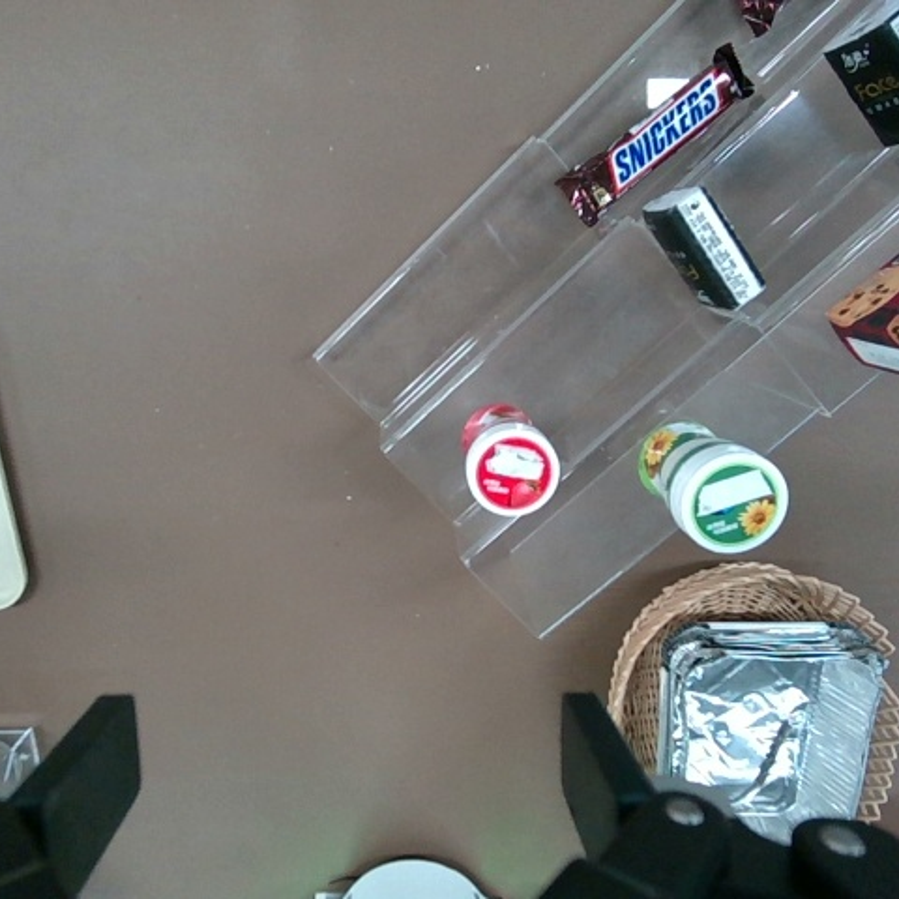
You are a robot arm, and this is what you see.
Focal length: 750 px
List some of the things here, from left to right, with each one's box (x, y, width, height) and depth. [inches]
white round object: [464, 421, 96, 96]; 15.2 in
brown candy bar: [556, 45, 197, 180]; 18.6 in
white green cylindrical container: [639, 421, 149, 133]; 13.9 in
small black box: [642, 187, 122, 124]; 16.4 in

